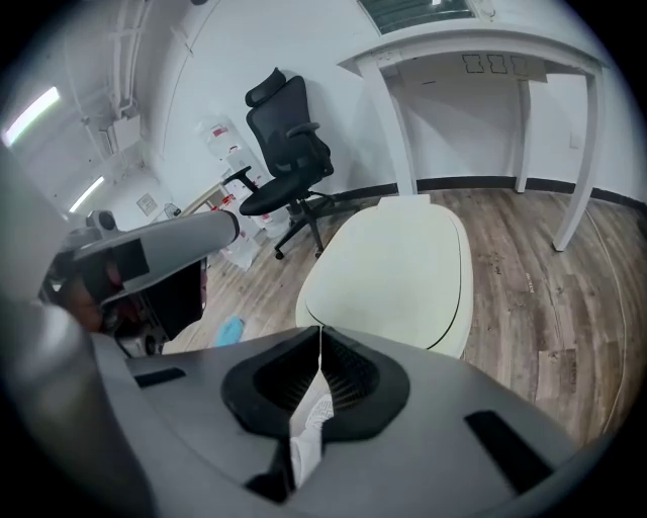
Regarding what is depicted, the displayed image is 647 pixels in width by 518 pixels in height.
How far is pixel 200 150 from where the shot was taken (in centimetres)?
144.5

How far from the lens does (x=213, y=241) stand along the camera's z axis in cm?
8.1

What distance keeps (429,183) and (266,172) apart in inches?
55.82

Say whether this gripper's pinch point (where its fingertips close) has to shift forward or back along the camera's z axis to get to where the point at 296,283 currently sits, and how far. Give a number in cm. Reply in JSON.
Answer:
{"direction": "forward", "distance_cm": 72.3}

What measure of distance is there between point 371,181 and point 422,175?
1.189ft

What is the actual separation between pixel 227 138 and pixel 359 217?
157.4cm

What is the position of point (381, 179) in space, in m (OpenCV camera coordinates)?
(0.427, -0.535, 1.004)

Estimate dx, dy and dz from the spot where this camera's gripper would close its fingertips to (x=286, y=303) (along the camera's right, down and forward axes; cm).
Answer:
(-18.3, 20.8, 65.7)

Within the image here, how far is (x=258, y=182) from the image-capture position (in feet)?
3.939

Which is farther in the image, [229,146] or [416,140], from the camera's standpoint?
[229,146]

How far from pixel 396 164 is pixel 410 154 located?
0.499 meters

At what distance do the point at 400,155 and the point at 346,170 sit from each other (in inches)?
29.41

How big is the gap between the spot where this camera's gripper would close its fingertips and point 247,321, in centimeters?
87.9

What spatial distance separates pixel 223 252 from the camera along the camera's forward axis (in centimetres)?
117.8

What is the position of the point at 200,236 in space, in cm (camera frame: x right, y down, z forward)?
(-7.1, -1.0, 7.4)

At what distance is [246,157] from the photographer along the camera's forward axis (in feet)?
3.979

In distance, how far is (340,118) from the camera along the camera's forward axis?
2.595 ft

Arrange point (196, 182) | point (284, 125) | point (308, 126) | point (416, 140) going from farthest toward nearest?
point (196, 182) → point (284, 125) → point (416, 140) → point (308, 126)

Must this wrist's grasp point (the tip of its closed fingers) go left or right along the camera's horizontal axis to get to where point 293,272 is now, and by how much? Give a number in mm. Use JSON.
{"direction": "left", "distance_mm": 170}

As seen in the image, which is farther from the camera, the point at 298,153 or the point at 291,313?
the point at 298,153

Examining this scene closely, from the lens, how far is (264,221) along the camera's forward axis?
1319mm

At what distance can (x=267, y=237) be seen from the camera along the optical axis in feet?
4.740

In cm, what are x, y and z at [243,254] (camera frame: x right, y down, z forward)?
(-68.2, 1.1, 121.7)

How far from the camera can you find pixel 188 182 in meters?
2.215

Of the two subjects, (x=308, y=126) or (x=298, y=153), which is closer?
(x=308, y=126)

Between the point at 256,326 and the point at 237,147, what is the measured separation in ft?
5.027

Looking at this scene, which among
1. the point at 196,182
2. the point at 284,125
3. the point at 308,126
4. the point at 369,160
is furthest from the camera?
the point at 196,182
